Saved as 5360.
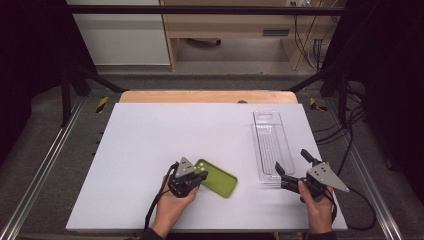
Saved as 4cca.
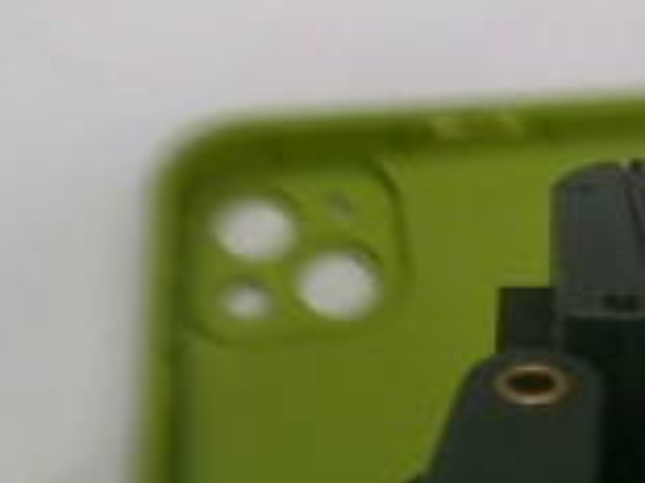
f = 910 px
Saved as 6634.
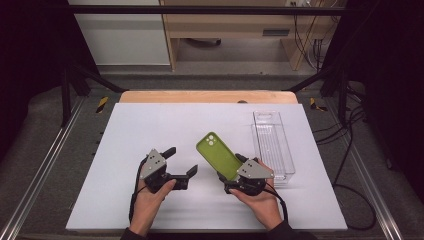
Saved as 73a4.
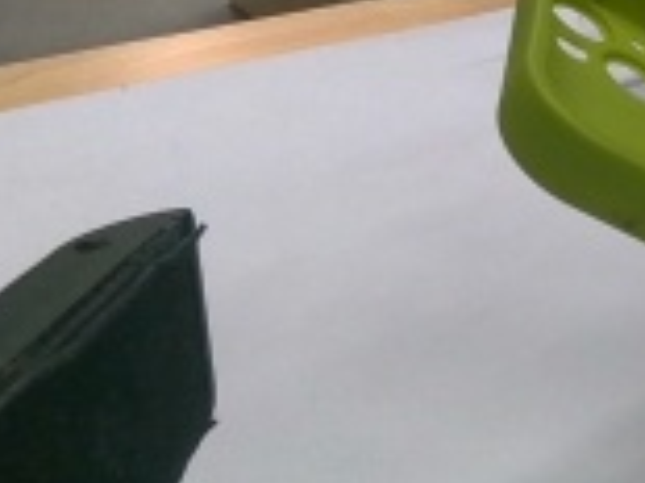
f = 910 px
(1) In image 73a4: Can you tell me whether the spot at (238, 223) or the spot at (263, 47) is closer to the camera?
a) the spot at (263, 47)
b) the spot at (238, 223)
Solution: b
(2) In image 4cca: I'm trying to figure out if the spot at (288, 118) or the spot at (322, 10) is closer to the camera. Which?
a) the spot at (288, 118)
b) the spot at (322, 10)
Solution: a
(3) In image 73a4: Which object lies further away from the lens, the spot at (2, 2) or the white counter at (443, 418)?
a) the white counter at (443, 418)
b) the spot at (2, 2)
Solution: b
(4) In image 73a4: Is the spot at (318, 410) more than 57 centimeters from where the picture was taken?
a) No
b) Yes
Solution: a
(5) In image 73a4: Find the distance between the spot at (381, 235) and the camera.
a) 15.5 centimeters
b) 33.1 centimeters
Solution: b
